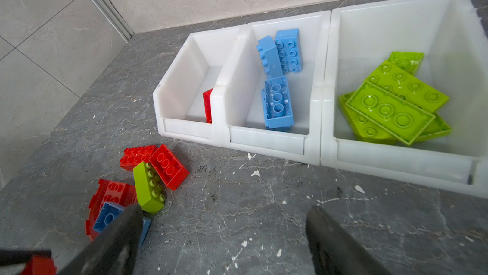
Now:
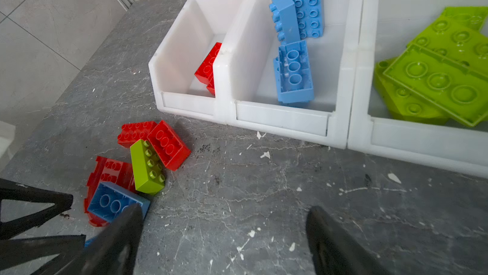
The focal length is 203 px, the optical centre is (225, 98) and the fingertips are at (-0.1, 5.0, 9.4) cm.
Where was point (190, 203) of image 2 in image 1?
[189, 219]
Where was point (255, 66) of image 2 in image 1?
[246, 95]
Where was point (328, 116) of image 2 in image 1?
[304, 138]
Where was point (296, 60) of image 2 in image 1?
[278, 92]
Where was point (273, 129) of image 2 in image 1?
[261, 150]
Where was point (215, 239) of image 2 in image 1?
[211, 251]
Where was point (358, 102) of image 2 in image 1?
[325, 127]
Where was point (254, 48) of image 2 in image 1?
[244, 81]
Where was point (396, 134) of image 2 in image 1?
[356, 152]
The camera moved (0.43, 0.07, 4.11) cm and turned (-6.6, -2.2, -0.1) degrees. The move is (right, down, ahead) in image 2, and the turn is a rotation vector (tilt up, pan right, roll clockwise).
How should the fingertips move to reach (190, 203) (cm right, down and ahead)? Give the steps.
Match in image 1: (189, 219)
Lens distortion: small, but non-square pixels can throw off triangulation
Depth ≈ 23.6 cm
Right of the camera ≈ -4.0 cm
Down from the camera ≈ 11.4 cm
Offset = (right, down, depth) - fingertips = (-4.0, 11.4, 23.6) - (-0.1, 5.0, 9.4) = (-3.9, 6.4, 14.2) cm
Would the fingertips close on that exact spot? no
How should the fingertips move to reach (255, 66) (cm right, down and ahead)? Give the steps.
Match in image 1: (246, 95)
Lens distortion: small
Without the rotation = (246, 95) rotated by (6.6, 2.2, 0.1) degrees = (254, 71)
Parallax in y = 71 - 66 = 5 px, too small to triangulate
Depth ≈ 25.9 cm
Right of the camera ≈ 3.9 cm
Down from the camera ≈ -3.8 cm
Offset = (right, down, depth) - fingertips = (3.9, -3.8, 25.9) - (-0.1, 5.0, 9.4) = (4.0, -8.8, 16.5) cm
Would the fingertips close on that exact spot? no
